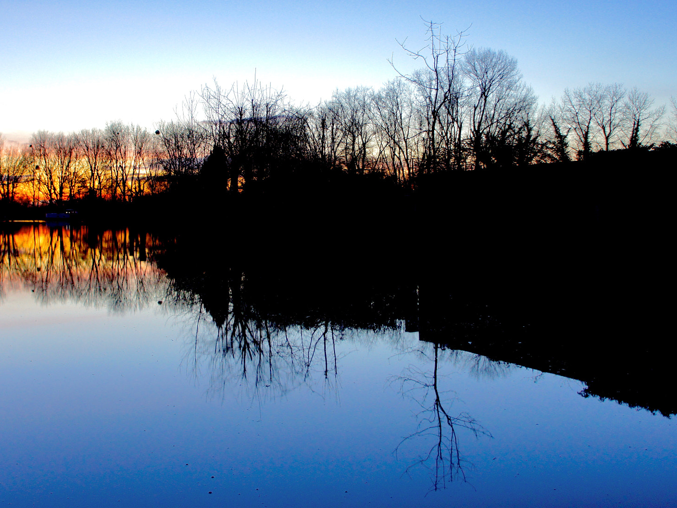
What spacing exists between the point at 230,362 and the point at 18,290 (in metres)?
7.62

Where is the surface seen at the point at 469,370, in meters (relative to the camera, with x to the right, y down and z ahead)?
(1.40, 1.25, 5.71)

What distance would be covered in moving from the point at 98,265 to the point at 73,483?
14.4 metres

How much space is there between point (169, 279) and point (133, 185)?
203 ft

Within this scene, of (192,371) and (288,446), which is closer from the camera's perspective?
(288,446)

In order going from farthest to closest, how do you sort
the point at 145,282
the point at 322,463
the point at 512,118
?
the point at 512,118 > the point at 145,282 > the point at 322,463

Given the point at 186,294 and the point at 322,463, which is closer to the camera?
the point at 322,463

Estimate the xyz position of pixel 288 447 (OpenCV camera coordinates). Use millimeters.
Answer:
(-354, 1370, 3740)

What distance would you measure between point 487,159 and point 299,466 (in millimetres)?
22655

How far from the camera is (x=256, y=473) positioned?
3.37 meters

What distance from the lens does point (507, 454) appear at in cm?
373

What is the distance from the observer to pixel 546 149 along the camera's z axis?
26.7 meters

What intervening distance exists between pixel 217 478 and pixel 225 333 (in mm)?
4082

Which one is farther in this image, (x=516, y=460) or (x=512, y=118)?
(x=512, y=118)

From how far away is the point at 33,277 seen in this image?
13.4m

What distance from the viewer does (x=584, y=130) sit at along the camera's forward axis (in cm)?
5578

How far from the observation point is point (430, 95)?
778 inches

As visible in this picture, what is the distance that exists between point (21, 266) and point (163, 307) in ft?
30.8

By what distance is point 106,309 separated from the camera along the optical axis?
9131 millimetres

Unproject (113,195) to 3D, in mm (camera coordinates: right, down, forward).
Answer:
(-31235, -8141, 73175)

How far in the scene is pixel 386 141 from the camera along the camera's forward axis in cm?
4923

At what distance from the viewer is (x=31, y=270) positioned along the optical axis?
48.8ft

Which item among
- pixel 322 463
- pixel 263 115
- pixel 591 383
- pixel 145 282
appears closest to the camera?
pixel 322 463
